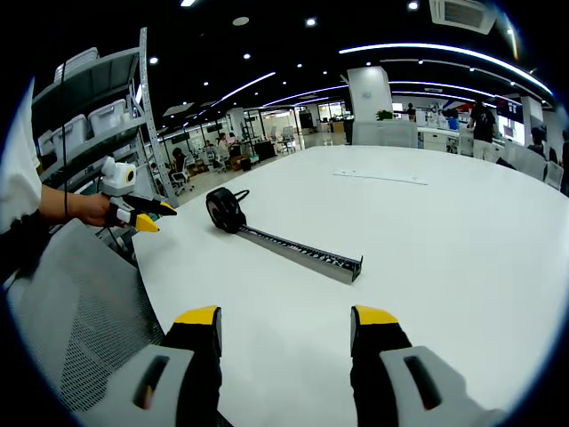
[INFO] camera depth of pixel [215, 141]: 5.26 m
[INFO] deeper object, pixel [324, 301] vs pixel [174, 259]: Pixel [174, 259]
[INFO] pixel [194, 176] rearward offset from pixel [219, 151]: 0.74 m
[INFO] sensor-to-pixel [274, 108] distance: 5.22 m
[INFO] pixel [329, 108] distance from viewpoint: 5.21 m
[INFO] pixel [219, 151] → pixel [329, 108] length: 3.69 m
